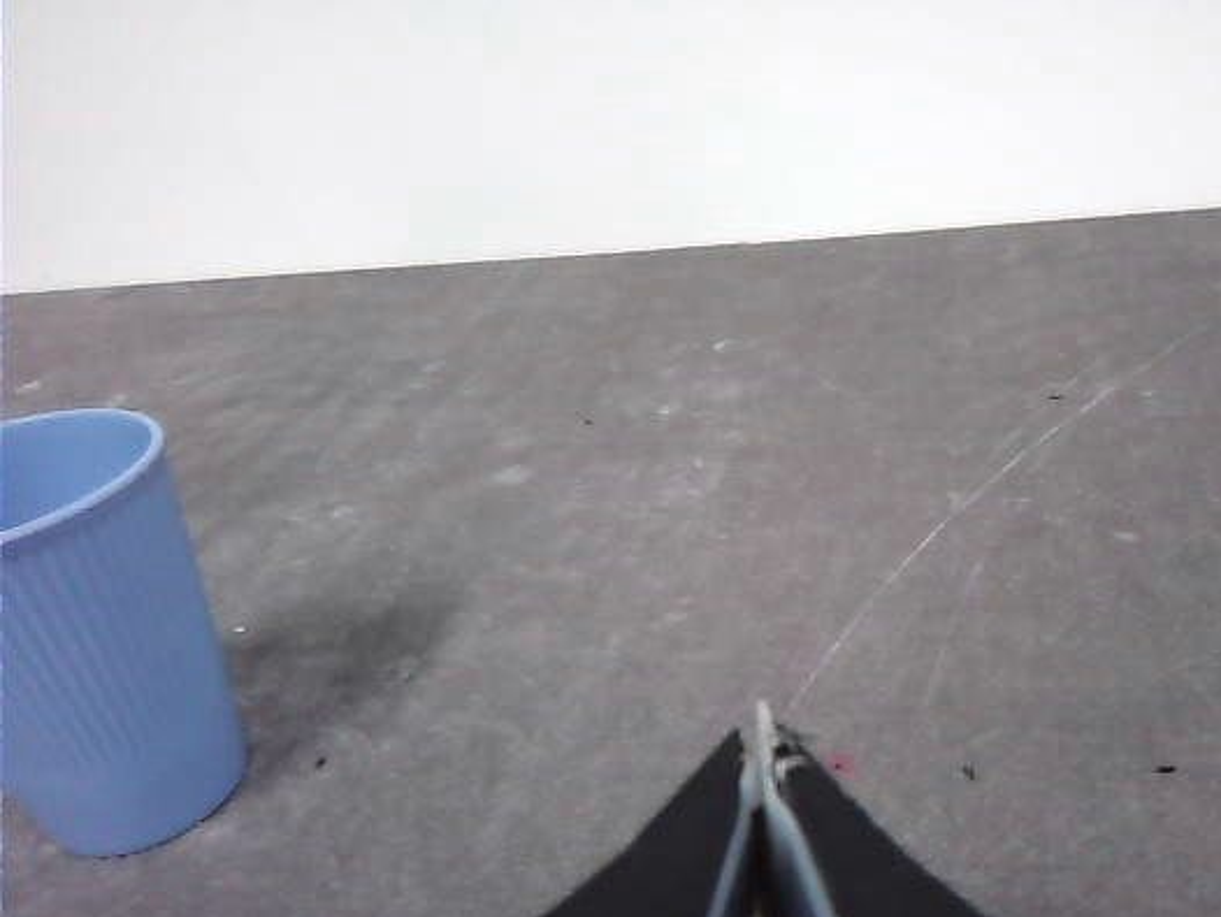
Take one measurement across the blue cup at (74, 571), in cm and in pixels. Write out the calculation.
Real size ≈ 12.1 cm
Edges: (36, 417), (144, 847)
Apparent size = √((144 - 36)² + (847 - 417)²) = 443 px
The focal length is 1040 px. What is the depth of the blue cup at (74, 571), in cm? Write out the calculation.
Distance from the camera = focal length × real size / apparent size = 1040 × 12.1 / 443 = 28.4 cm
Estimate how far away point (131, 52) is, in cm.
69.6
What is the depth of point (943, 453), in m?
0.45
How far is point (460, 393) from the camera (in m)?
0.56
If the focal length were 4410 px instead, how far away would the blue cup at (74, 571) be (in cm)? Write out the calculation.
Distance from the camera = focal length × real size / apparent size = 4410 × 12.1 / 443 = 120.5 cm
